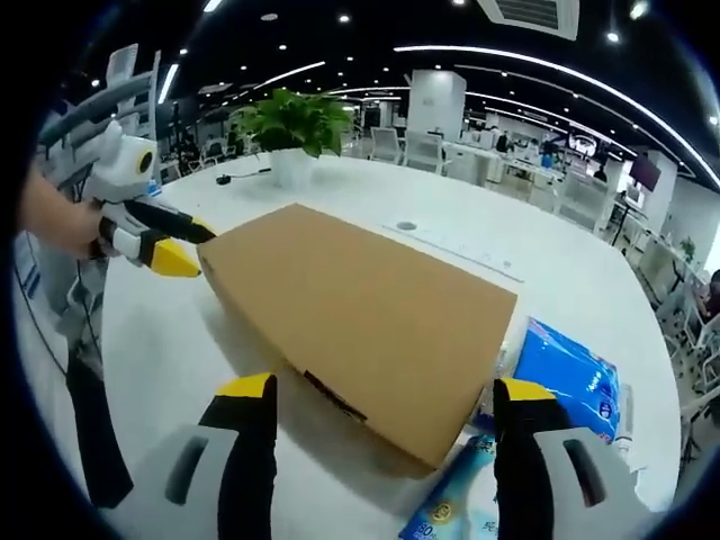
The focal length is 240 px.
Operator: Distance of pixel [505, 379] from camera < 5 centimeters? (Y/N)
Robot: N
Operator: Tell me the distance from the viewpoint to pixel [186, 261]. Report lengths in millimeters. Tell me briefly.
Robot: The z-distance from the camera to pixel [186, 261] is 150 millimeters.
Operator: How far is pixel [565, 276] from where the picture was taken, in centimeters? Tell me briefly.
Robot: From where the picture was taken, pixel [565, 276] is about 37.9 centimeters away.
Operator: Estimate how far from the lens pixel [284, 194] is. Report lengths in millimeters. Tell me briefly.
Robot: Pixel [284, 194] has a depth from the camera of 639 millimeters.
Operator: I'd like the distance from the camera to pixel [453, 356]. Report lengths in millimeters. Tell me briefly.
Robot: The z-distance from the camera to pixel [453, 356] is 120 millimeters.
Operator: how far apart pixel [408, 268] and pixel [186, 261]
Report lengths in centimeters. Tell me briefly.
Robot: Straight-line distance, pixel [408, 268] to pixel [186, 261]: 18.7 centimeters.
